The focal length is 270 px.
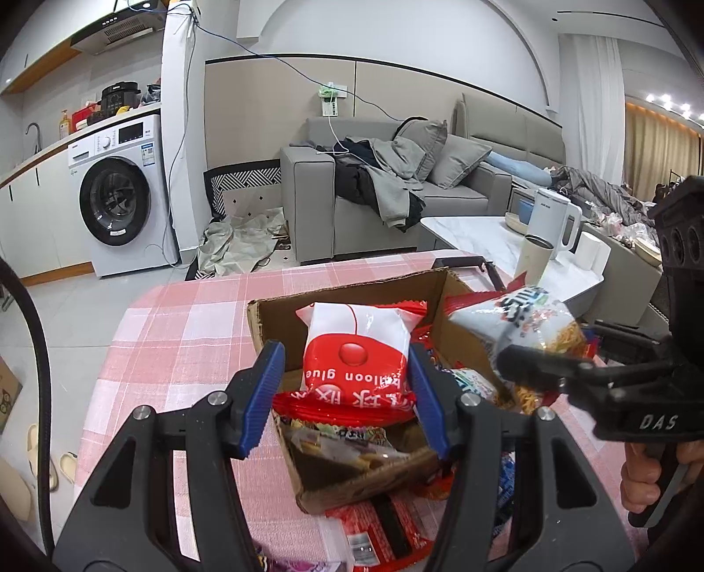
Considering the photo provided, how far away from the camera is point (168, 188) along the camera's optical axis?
3.734ft

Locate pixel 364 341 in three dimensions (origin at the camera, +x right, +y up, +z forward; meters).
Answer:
(0.009, -0.029, 0.117)

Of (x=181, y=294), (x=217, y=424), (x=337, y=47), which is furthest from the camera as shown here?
(x=337, y=47)

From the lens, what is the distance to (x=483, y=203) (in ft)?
5.02

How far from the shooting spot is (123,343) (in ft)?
0.92

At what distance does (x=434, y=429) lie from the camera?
7.3 centimetres

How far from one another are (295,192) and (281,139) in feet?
2.74

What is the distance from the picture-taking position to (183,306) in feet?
1.20

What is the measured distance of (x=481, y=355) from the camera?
8.98 inches

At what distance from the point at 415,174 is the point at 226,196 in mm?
1290

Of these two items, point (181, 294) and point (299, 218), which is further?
point (299, 218)

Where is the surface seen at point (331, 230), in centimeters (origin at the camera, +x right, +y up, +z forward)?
(-6.6, 22.0, 130.4)

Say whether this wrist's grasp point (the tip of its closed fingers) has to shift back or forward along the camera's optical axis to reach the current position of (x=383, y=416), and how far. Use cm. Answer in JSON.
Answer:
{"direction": "back", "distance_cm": 2.9}

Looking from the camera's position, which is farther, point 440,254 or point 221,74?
point 221,74

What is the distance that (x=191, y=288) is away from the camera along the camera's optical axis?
15.99 inches

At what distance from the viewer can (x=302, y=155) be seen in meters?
1.26

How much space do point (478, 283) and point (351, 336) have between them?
0.41m

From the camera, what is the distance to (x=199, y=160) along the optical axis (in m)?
1.38

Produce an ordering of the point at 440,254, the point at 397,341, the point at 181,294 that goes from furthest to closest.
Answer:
the point at 440,254 > the point at 181,294 > the point at 397,341

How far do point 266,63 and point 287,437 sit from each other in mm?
2038

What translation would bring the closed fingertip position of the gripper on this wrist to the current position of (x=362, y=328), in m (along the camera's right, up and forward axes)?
(0.008, 0.011, -0.008)

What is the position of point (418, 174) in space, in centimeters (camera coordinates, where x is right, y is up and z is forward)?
(44.7, 62.0, 152.7)

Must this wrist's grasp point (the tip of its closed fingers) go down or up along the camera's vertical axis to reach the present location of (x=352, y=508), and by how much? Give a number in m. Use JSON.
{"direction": "down", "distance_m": 0.131}

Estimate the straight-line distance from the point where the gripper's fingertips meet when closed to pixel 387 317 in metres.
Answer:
0.03

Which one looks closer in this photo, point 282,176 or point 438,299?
point 438,299

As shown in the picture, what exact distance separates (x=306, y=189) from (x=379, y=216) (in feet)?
1.26

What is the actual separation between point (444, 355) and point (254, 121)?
187.6 centimetres
